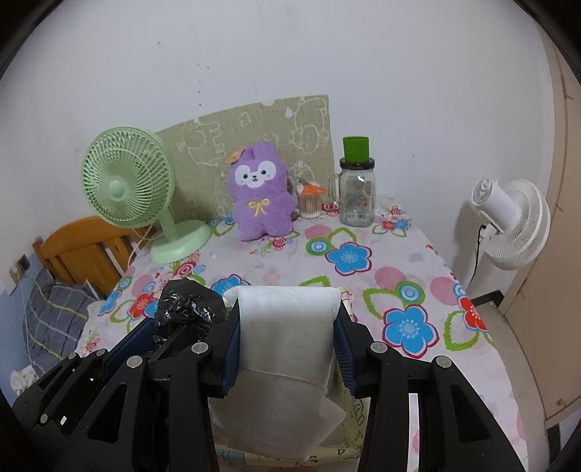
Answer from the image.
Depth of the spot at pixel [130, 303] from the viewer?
About 36.2 cm.

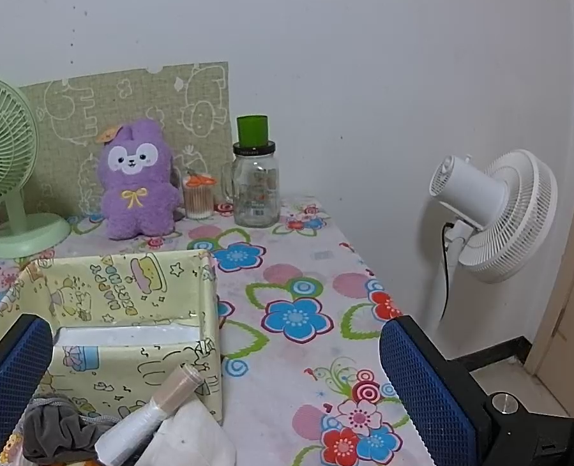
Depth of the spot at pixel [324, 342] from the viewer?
About 40.3 cm.

